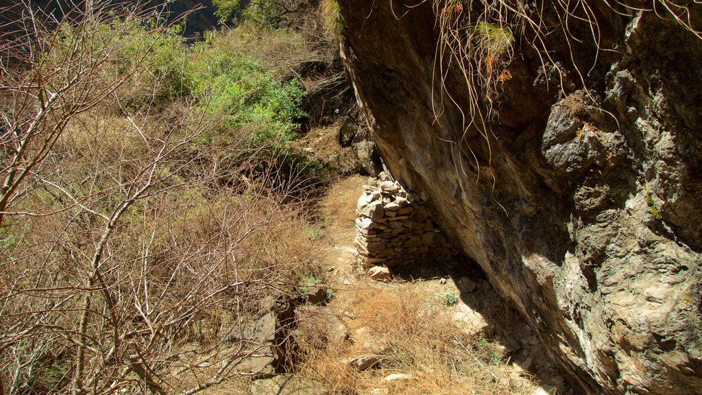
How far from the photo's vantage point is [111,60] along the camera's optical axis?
2.61 metres

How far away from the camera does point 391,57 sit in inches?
152

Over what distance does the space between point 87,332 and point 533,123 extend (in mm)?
3901

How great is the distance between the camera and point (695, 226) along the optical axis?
192cm

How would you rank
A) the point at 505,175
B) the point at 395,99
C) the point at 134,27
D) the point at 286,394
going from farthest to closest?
the point at 134,27 → the point at 395,99 → the point at 286,394 → the point at 505,175

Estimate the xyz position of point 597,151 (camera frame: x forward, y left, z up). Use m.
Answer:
(2.27, -1.31, 0.25)

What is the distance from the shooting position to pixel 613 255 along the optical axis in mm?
2359

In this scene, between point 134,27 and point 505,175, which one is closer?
point 505,175

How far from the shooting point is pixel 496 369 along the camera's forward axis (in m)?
4.40

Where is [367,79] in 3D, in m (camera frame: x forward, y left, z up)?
(4.88, -0.18, 1.34)

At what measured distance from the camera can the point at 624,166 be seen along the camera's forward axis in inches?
87.4

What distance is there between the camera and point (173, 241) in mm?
3713

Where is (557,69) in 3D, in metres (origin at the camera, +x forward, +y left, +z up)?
(2.37, -1.14, 0.71)

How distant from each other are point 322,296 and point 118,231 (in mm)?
2586

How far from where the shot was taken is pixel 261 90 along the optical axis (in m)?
10.0

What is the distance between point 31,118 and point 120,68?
5660 millimetres

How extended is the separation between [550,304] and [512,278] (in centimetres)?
58

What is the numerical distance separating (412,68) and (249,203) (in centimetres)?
274

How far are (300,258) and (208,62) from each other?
6.55 metres

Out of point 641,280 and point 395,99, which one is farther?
point 395,99

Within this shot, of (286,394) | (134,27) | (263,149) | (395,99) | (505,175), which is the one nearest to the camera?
(505,175)

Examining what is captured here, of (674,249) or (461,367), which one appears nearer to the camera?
(674,249)

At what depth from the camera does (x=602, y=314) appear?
2432mm
